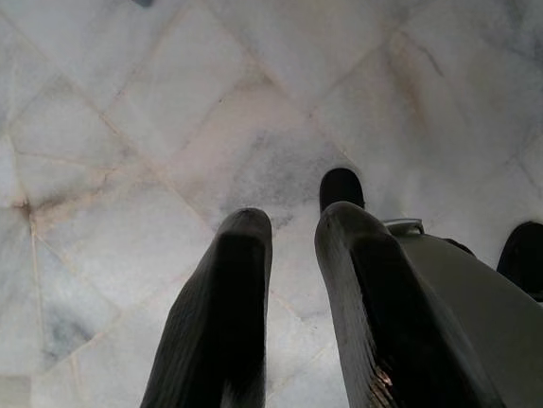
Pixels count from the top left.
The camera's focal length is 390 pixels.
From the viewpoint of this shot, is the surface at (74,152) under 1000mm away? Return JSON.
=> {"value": true}
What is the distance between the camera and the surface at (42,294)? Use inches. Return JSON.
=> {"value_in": 27.4}
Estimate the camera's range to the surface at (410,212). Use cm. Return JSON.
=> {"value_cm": 62.8}
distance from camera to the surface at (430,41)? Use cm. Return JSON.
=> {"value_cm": 60.3}
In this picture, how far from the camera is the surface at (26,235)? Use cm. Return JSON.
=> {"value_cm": 68.9}
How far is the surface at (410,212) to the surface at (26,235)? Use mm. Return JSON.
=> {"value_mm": 678}
